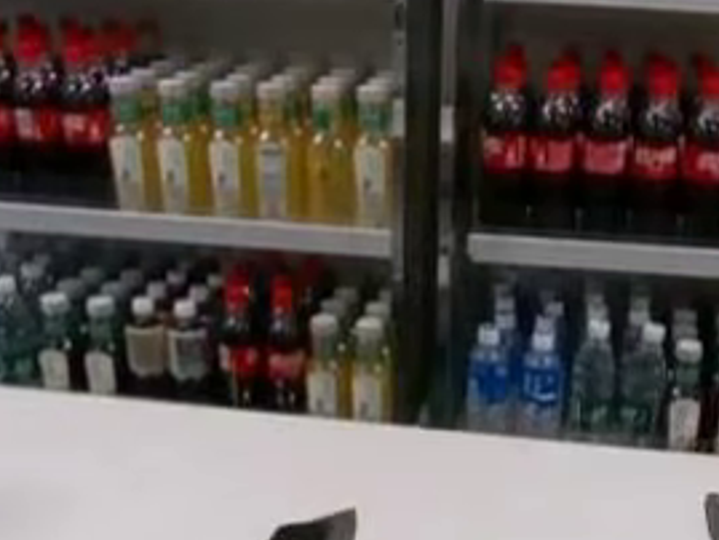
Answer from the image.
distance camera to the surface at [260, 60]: 1.62 metres
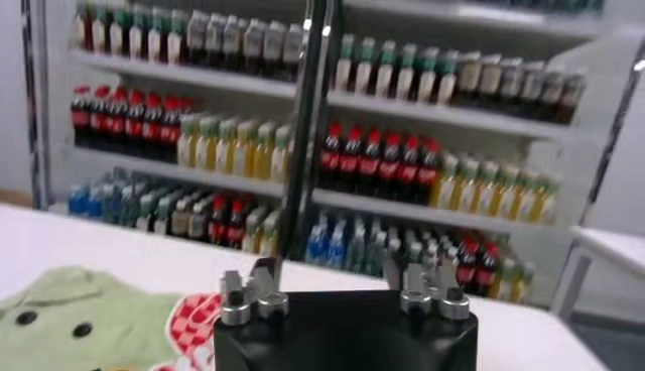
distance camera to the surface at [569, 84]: 1.14 metres
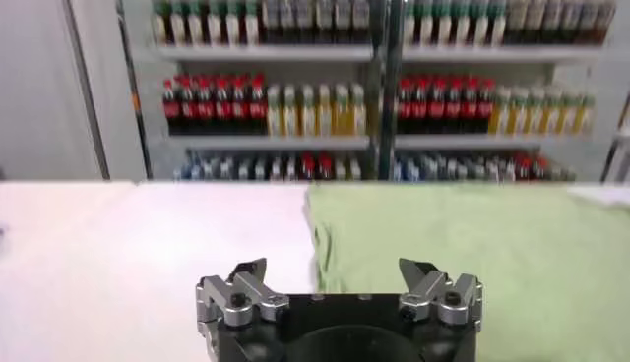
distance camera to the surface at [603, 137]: 1.37 metres
